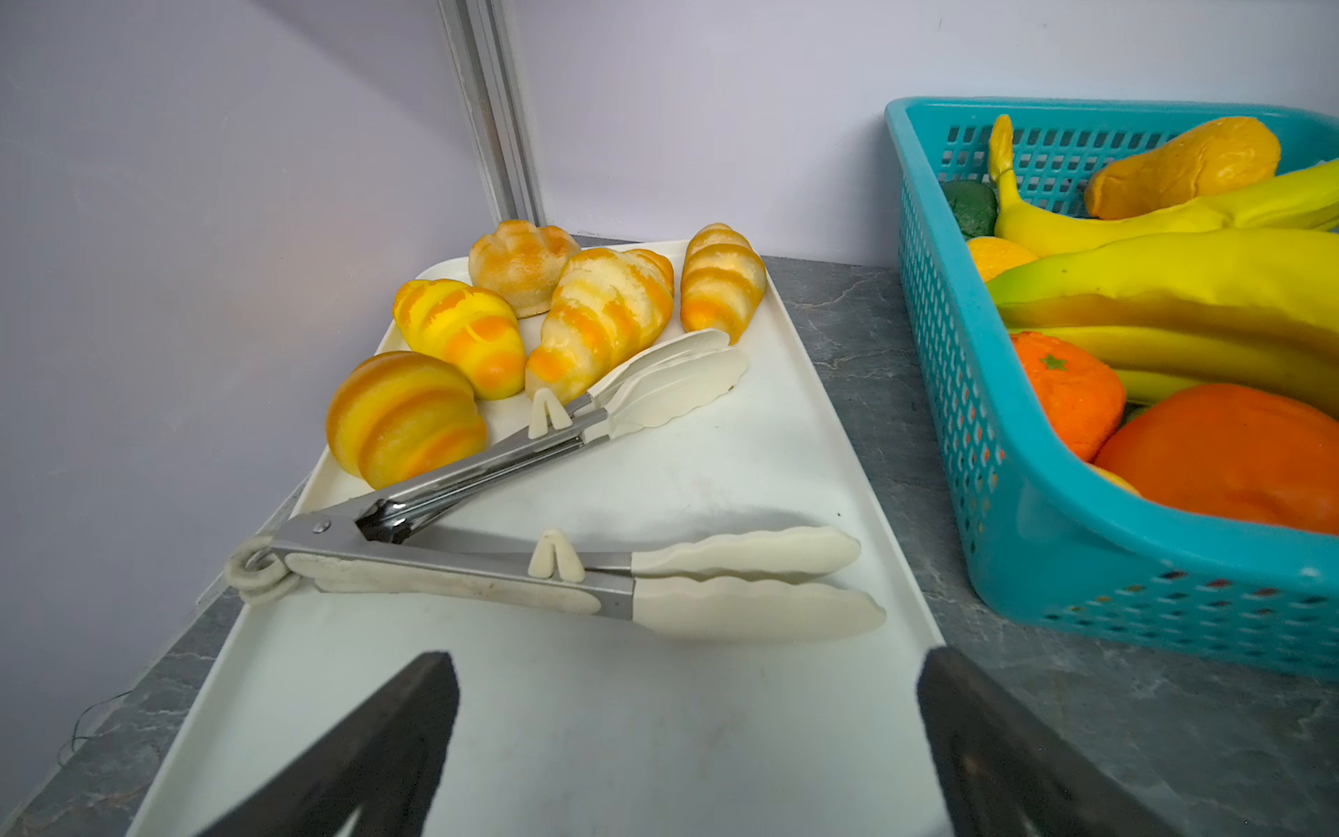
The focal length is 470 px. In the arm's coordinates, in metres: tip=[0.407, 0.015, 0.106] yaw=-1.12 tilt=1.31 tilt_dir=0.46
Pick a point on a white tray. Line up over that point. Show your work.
White tray: pixel (621, 730)
Going straight down, the gripper lands at: (677, 799)
Offset right in the picture ≈ -0.021 m
Offset up in the picture ≈ 0.019 m
Picture right, in the arm's axes = (cos(yaw), sin(yaw)) = (cos(-1.12), sin(-1.12)) = (0.436, -0.900)
Picture up, in the arm's axes = (-sin(yaw), cos(yaw)) = (0.900, 0.436)
Move = offset right × picture right + offset up × picture up = -0.021 × (0.436, -0.900) + 0.019 × (0.900, 0.436) = (0.008, 0.027) m
Target = tip + move = (0.407, 0.015) + (0.008, 0.027) = (0.415, 0.042) m
Distance to move = √(0.008² + 0.027²) = 0.028 m
Lined up to begin with (within 0.02 m)? 0.028 ≥ 0.02, so no
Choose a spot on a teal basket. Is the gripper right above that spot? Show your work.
Teal basket: pixel (1085, 559)
Going straight down, the gripper lands at: (677, 799)
Offset right in the picture ≈ 0.120 m
Offset up in the picture ≈ 0.039 m
Picture right, in the arm's axes = (cos(yaw), sin(yaw)) = (cos(-1.12), sin(-1.12)) = (0.436, -0.900)
Picture up, in the arm's axes = (-sin(yaw), cos(yaw)) = (0.900, 0.436)
Move = offset right × picture right + offset up × picture up = 0.120 × (0.436, -0.900) + 0.039 × (0.900, 0.436) = (0.087, -0.091) m
Target = tip + move = (0.407, 0.015) + (0.087, -0.091) = (0.494, -0.076) m
Distance to move = √(0.087² + (-0.091)²) = 0.126 m
Lined up (within 0.02 m)? 0.126 ≥ 0.02, so no
